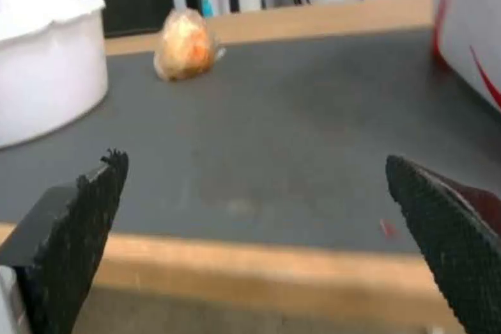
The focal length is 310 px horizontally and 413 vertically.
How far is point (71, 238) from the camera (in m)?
0.087
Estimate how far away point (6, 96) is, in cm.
34.9
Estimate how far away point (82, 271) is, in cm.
9.2
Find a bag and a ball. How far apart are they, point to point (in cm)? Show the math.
Bag: at (488, 27), depth ≈ 21.8 cm
Ball: at (186, 54), depth ≈ 44.6 cm
Gap in the image plane ≈ 25.1 cm
Depth gap = 44.6 − 21.8 = 22.8 cm
Straight-line distance = √(gap in the image plane² + depth gap²) = √(25.1² + 22.8²) = 33.9 cm
